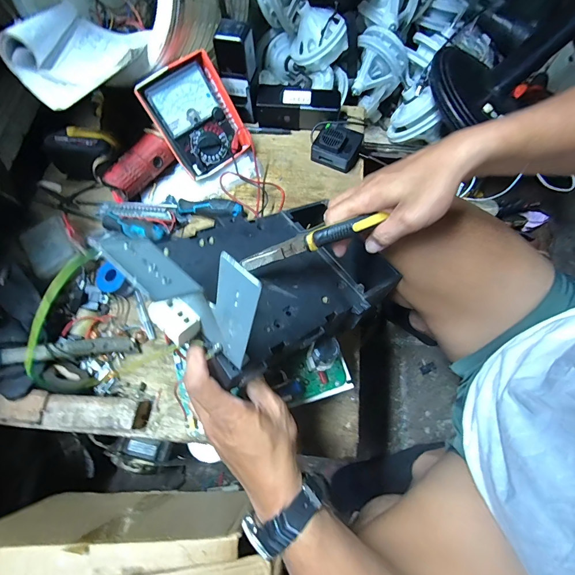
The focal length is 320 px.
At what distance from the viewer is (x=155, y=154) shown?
22.33 inches

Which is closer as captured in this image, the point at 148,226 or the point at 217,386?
the point at 217,386

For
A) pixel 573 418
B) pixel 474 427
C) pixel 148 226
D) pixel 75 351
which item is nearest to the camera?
pixel 573 418

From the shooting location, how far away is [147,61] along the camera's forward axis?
0.50 meters

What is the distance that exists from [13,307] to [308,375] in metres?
0.41

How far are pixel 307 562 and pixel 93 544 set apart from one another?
10.47 inches

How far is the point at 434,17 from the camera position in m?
0.79

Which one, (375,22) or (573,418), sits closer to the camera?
(573,418)

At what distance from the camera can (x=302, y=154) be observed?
2.066 feet

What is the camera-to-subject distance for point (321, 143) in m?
0.58

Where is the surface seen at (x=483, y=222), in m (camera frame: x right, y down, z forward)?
(0.249, -0.083, 0.412)

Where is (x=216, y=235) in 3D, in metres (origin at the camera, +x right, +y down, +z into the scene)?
(-0.084, -0.061, 0.384)

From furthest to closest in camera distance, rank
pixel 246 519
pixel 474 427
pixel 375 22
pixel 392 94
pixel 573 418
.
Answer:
pixel 392 94
pixel 375 22
pixel 474 427
pixel 246 519
pixel 573 418

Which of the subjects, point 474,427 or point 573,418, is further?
point 474,427

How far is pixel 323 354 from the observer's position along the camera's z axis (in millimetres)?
379

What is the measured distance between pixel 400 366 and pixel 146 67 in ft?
2.59

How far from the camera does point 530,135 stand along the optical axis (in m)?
0.28

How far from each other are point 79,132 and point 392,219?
56.0 cm

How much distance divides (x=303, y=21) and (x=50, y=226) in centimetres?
66.3

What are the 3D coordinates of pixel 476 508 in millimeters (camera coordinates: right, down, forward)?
(231, 270, 397)

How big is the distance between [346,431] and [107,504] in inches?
15.41

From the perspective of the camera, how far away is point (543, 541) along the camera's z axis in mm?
245

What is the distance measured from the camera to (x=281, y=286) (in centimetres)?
36.6
